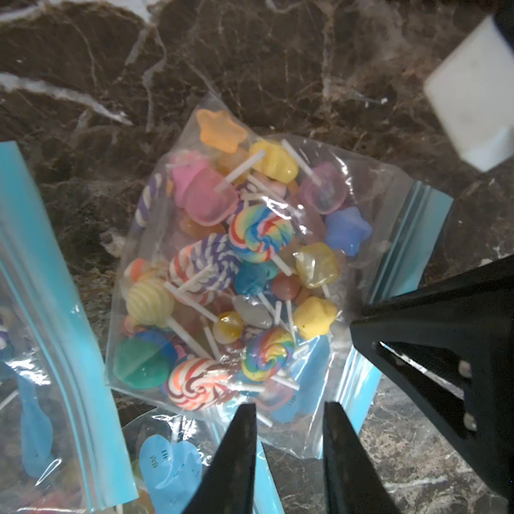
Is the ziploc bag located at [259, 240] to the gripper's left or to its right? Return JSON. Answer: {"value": "left"}
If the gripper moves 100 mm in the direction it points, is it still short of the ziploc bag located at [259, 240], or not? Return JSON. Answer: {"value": false}
